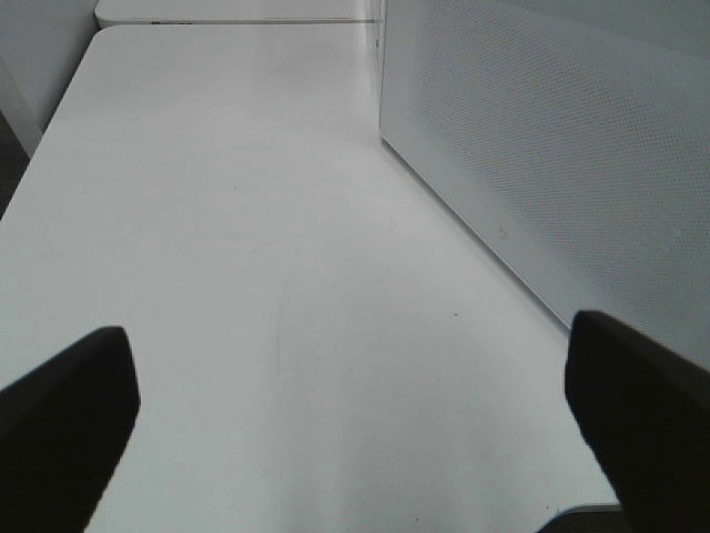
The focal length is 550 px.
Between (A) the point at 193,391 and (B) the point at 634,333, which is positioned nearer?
(B) the point at 634,333

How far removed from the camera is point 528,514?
331mm

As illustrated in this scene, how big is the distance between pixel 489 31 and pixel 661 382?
0.313 m

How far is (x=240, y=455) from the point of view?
1.152ft

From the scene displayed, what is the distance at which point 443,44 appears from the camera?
1.323 ft

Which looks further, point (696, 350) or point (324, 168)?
point (324, 168)

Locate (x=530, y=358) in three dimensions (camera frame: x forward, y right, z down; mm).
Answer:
(398, 129, 84)

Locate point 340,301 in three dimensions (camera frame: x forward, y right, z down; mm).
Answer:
(429, -10, 46)

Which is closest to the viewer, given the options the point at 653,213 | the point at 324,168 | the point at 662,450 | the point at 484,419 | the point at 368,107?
the point at 662,450

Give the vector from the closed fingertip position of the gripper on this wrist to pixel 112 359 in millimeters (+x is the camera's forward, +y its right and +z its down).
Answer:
(-10, -48, -8)

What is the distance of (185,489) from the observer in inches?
13.33

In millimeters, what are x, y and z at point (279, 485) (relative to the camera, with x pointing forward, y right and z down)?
(340, -46, 150)

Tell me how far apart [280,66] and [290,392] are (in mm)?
407

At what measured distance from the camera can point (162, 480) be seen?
342 millimetres

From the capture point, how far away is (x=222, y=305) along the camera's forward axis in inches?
16.71

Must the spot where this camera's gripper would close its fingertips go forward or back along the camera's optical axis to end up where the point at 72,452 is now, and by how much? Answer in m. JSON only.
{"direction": "back", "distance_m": 0.024}

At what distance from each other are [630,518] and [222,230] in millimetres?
413

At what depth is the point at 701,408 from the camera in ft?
0.266

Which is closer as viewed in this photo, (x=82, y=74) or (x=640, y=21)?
(x=640, y=21)

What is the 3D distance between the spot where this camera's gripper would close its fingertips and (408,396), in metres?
0.270

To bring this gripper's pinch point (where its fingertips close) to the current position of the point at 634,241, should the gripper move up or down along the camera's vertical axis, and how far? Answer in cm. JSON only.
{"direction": "up", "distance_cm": 3.2}

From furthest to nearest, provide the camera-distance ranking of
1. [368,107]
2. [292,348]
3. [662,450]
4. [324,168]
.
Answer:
[368,107]
[324,168]
[292,348]
[662,450]

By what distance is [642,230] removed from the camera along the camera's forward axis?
31.1cm

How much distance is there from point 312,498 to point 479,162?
0.262 m

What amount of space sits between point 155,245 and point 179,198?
5.7 centimetres

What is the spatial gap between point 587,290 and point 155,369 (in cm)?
30.4

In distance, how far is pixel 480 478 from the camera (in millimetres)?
344
